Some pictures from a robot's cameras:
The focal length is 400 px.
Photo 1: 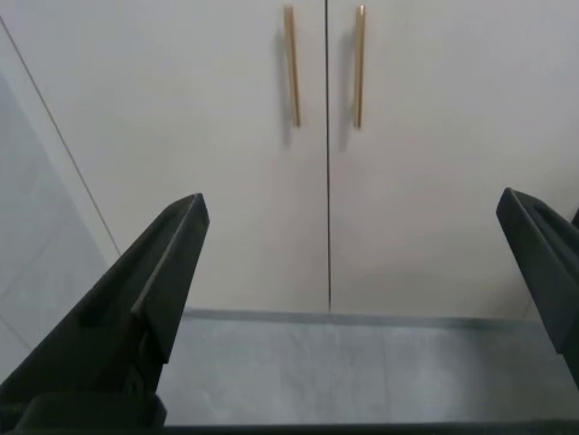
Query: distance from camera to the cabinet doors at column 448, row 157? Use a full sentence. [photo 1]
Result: The range from the camera to the cabinet doors at column 448, row 157 is 54.6 centimetres.
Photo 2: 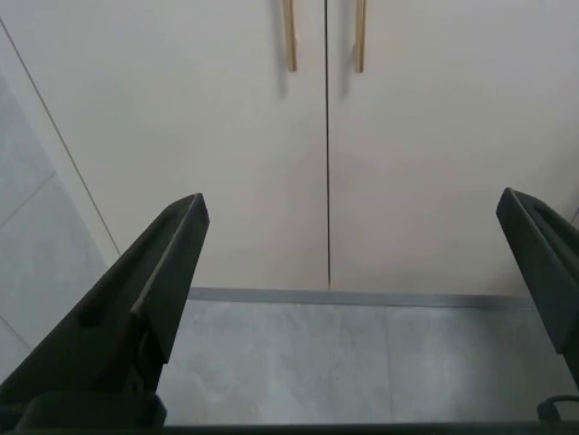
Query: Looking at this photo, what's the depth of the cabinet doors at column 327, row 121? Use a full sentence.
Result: The camera depth at the cabinet doors at column 327, row 121 is 53.2 centimetres.
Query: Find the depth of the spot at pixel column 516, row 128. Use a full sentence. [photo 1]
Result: The estimated depth of the spot at pixel column 516, row 128 from the camera is 50.5 centimetres.
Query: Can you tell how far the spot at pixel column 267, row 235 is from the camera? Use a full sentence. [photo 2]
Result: In camera coordinates, the spot at pixel column 267, row 235 has a depth of 68.8 centimetres.
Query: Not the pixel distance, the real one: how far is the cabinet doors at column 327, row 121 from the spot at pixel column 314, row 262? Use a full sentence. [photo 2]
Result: The segment joining the cabinet doors at column 327, row 121 and the spot at pixel column 314, row 262 has a length of 29.0 centimetres.
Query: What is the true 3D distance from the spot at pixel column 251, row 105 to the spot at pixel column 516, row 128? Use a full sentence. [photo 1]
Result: Going straight from the spot at pixel column 251, row 105 to the spot at pixel column 516, row 128 covers 35.9 centimetres.
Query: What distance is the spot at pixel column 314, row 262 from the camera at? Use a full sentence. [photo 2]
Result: The distance from the camera to the spot at pixel column 314, row 262 is 72.8 centimetres.
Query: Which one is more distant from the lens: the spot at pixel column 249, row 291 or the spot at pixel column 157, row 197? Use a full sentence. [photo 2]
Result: Of the spot at pixel column 249, row 291 and the spot at pixel column 157, row 197, the camera is farther from the spot at pixel column 249, row 291.
